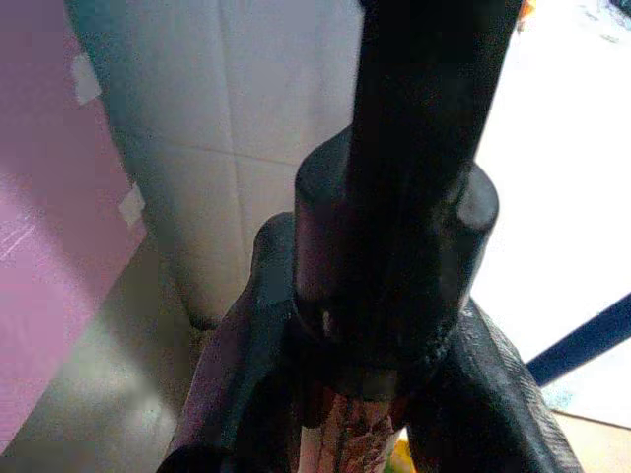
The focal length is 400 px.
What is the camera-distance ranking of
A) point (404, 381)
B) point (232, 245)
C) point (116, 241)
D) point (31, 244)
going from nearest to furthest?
1. point (404, 381)
2. point (31, 244)
3. point (116, 241)
4. point (232, 245)

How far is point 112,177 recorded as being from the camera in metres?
0.36

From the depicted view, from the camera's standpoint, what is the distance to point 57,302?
0.31 m

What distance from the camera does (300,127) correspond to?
16.47 inches

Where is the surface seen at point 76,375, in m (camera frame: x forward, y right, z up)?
(0.354, -0.212, -0.124)

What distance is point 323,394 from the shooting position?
6.7 centimetres

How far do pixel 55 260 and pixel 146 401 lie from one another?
1.016 ft

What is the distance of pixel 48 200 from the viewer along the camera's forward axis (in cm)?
28.7

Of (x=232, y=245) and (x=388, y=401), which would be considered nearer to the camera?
(x=388, y=401)

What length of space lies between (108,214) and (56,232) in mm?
67

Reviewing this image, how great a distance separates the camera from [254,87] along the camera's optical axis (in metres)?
0.40

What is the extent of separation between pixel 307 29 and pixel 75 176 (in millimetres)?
224

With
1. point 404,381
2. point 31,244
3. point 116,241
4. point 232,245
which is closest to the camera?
point 404,381

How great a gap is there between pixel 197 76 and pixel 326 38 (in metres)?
0.14

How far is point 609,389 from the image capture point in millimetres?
857

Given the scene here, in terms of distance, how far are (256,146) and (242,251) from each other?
0.659 ft

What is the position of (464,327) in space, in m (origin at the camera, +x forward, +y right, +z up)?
(0.064, 0.024, -0.015)

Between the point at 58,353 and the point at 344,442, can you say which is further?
the point at 58,353

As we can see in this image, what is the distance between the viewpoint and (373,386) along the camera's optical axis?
0.06 metres

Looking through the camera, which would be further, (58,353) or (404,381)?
(58,353)

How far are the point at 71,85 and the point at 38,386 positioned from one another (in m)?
0.23

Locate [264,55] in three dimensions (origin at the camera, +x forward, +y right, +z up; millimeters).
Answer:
(369, -48, 166)

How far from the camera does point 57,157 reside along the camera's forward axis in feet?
0.95
